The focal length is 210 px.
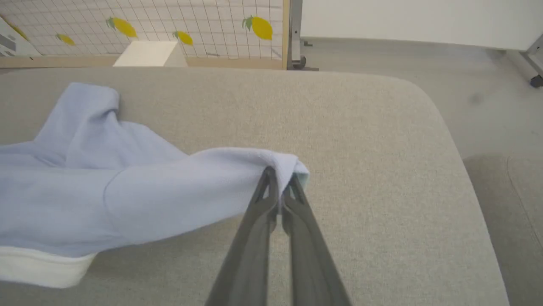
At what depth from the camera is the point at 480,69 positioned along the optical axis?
96.8cm

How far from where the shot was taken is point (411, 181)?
30.4cm

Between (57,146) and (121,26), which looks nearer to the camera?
(57,146)

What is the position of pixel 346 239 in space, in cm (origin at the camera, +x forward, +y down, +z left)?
(25.9, 10.9, -9.3)

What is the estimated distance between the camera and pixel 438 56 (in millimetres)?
1028

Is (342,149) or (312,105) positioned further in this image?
(312,105)

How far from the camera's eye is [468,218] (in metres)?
0.283

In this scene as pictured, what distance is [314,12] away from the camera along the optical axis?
920 mm

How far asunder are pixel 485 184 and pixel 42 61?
182.4cm

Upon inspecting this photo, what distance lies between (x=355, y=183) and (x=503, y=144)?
883 millimetres

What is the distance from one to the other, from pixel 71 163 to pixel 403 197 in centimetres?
47.1

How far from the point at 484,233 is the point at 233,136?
385mm

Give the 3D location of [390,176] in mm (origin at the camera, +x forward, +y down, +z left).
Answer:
(306, 36, -174)

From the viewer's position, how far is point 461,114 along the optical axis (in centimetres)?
83.2

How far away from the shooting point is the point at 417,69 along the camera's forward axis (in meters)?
0.989

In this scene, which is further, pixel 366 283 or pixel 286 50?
pixel 286 50

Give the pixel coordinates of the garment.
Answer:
(127, 191)

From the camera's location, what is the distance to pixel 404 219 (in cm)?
27.6
